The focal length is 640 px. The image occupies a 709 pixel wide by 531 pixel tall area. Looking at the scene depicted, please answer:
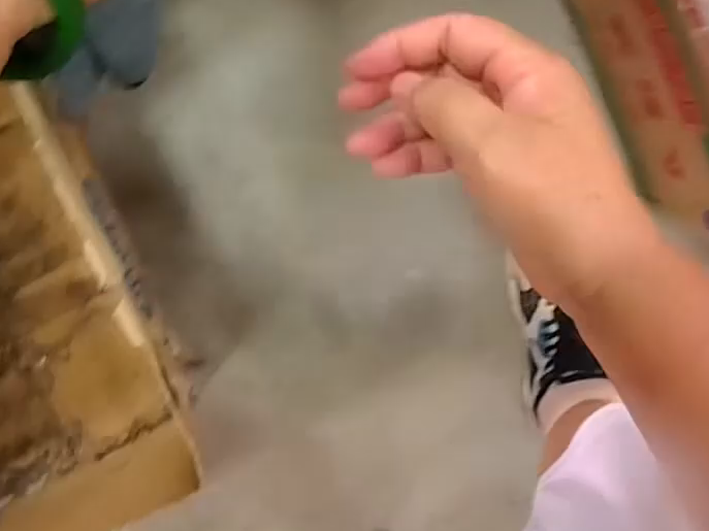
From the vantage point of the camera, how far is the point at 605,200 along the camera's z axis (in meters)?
0.21

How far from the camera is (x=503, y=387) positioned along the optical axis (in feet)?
2.14

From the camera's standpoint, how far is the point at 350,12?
55.1cm

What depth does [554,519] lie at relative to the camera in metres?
0.37

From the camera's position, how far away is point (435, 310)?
62.7 cm

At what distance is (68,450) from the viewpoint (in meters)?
0.60

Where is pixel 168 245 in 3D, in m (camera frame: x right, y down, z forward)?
(-0.185, -0.025, 0.617)

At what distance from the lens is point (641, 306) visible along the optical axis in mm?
203

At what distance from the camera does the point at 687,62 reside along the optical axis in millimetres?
333

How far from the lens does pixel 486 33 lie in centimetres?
23.2
